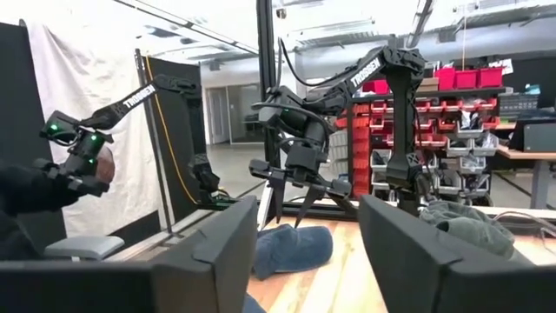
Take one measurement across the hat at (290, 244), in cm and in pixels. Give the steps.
True span ≈ 9.3 cm
Endpoints: (286, 224), (296, 271)
Span in the image = √((296 - 286)² + (271 - 224)²) = 48 px
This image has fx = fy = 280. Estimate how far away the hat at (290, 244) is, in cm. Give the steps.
Depth = focal length × true span / span in the image = 280 × 9.3 / 48 = 54.2 cm
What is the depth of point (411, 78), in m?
0.617
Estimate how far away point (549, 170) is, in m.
1.979
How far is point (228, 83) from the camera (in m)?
5.029
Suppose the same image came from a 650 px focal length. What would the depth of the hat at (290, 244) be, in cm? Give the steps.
Depth = focal length × true span / span in the image = 650 × 9.3 / 48 = 125.9 cm
